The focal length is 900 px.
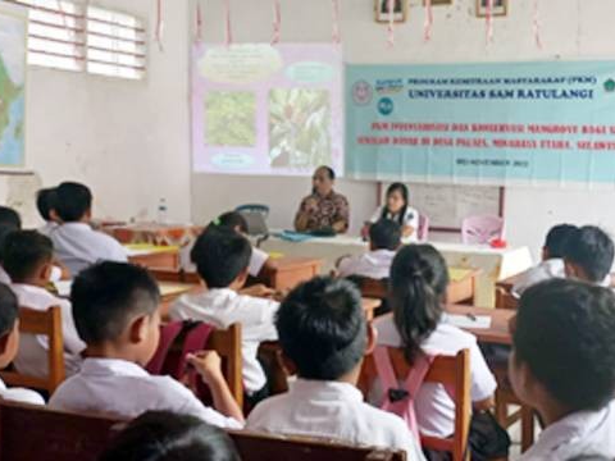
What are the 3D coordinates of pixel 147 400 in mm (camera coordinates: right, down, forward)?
(-301, 321, 1696)

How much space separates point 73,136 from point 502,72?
10.6 ft

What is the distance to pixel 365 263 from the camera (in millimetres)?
3908

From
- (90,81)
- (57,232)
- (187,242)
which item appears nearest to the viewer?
(57,232)

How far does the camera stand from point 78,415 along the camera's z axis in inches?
57.7

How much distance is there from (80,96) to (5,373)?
174 inches

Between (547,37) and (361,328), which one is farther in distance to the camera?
(547,37)

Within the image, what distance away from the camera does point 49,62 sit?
650cm

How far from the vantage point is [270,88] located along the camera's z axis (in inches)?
293

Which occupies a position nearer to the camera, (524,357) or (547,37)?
(524,357)

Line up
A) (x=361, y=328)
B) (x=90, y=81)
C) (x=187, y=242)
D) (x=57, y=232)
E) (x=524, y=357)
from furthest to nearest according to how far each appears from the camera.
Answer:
(x=90, y=81) > (x=187, y=242) > (x=57, y=232) > (x=361, y=328) > (x=524, y=357)

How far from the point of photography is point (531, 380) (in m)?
1.50

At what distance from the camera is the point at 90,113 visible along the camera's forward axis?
690cm

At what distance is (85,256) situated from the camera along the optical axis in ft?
13.3

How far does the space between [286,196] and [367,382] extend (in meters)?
5.19

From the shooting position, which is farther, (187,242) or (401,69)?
(401,69)

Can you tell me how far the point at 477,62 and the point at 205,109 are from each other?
2403mm

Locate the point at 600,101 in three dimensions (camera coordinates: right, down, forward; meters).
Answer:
(2.04, -0.90, 6.41)

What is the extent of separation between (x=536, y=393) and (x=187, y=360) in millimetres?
868

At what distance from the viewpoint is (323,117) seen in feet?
23.9

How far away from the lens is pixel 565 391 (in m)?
1.47

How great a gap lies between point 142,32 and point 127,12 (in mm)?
246

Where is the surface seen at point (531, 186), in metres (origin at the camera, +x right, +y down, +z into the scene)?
(1.64, -0.32, 6.71)
